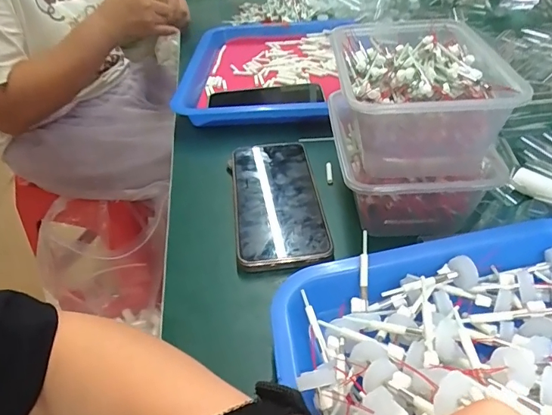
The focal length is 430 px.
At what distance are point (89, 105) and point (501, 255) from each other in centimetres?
73.3

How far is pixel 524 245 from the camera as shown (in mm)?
294

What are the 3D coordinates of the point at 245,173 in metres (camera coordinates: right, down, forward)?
(-0.030, -0.033, 0.422)

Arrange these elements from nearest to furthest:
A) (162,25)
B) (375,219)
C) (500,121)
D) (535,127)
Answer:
(500,121) < (375,219) < (535,127) < (162,25)

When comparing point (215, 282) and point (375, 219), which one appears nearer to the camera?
point (215, 282)

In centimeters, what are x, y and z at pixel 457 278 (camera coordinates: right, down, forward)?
(11.7, 4.6, 28.1)

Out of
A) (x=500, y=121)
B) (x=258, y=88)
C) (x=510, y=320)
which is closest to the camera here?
(x=510, y=320)

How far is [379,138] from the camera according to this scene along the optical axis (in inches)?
13.38

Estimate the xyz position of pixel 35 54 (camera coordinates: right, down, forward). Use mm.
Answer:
(-369, -235, 668)

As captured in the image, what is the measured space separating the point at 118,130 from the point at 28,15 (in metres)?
0.221

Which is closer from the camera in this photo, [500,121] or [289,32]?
[500,121]

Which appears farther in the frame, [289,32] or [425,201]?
[289,32]

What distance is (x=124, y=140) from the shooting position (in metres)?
0.805

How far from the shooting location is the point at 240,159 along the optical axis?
17.50 inches

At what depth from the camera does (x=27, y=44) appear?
0.652 metres

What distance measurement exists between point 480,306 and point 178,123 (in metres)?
0.390

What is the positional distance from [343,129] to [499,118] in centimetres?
13.9

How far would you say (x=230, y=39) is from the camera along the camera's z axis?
788 mm

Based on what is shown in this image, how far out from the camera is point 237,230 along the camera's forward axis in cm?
36.3

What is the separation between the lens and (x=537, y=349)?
0.734 feet

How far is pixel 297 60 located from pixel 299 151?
28.9 centimetres

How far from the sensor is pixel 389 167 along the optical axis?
33.6 cm

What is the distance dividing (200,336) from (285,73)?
443 millimetres
